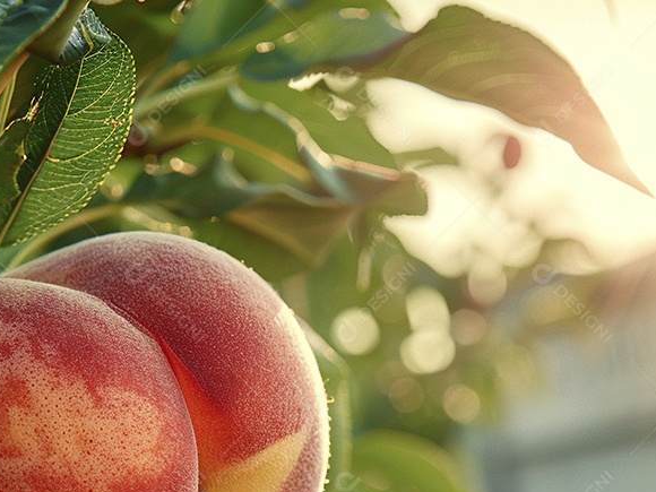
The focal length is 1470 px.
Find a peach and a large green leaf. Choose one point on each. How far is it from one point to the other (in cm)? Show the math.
Peach: at (87, 460), depth ≈ 21.2 cm
Large green leaf: at (68, 139), depth ≈ 23.0 cm
Offset across the image ≈ 5.0 cm
Depth offset = 23.0 - 21.2 = 1.8 cm
Straight-line distance = √(offset across the image² + depth offset²) = √(5.0² + 1.8²) = 5.3 cm
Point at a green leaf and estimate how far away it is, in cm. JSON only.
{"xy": [466, 76], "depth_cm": 27.6}
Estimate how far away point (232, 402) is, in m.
0.23
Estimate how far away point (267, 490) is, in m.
0.24
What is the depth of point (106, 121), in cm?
23.0
